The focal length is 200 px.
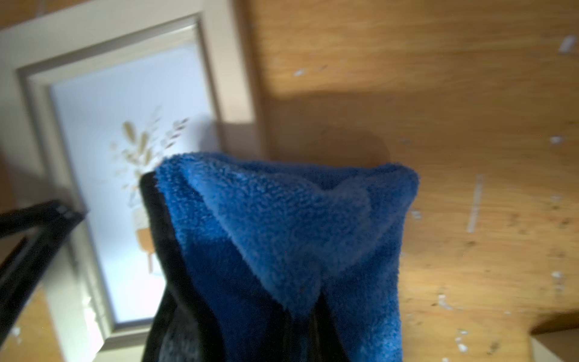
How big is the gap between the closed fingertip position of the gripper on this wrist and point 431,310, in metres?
0.094

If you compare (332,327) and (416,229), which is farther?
(416,229)

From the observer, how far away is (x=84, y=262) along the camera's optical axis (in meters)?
0.130

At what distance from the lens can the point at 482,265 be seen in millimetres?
117

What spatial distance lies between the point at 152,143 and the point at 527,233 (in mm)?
221

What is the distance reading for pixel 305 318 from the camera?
7.1 centimetres

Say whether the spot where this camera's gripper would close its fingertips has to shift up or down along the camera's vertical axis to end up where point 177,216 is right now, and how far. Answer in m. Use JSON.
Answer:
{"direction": "up", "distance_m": 0.037}

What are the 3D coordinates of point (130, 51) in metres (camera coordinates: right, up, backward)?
(-0.093, 0.070, -0.118)

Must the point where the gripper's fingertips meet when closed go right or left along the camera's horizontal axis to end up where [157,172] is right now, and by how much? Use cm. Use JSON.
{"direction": "left", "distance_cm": 5.5}

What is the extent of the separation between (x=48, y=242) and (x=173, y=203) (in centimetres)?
9.9

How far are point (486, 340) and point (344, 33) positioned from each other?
0.188m

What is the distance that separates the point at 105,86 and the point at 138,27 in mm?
38

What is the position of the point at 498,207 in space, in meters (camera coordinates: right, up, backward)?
(0.118, -0.014, -0.113)

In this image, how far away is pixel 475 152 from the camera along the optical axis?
11.2 centimetres

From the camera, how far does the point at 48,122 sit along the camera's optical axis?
127mm

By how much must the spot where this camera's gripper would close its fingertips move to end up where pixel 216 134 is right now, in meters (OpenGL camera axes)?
(-0.043, 0.075, -0.023)

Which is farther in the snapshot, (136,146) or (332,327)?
(136,146)

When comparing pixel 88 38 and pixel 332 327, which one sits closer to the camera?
pixel 332 327

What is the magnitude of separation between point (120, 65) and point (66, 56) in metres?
0.035

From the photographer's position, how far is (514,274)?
116mm

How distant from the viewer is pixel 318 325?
0.067 meters

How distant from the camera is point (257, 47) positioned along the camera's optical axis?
0.113m

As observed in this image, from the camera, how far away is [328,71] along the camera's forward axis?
11.3 centimetres

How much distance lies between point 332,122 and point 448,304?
4.84 inches

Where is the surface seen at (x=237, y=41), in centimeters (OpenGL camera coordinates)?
(-2.8, 7.2, -11.2)
